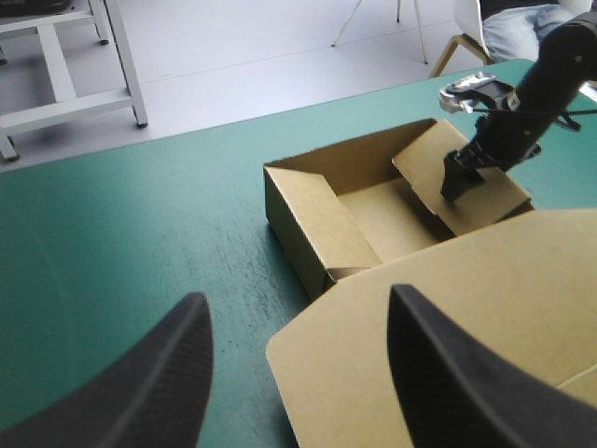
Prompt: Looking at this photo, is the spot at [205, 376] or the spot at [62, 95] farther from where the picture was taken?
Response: the spot at [62, 95]

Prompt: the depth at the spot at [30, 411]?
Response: 0.483 m

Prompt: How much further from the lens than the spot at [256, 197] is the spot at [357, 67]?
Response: 1.877 m

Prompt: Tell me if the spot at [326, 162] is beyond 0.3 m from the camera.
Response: yep

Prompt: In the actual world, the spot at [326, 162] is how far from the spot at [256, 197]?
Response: 0.131 m

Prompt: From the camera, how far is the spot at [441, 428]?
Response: 0.084 m

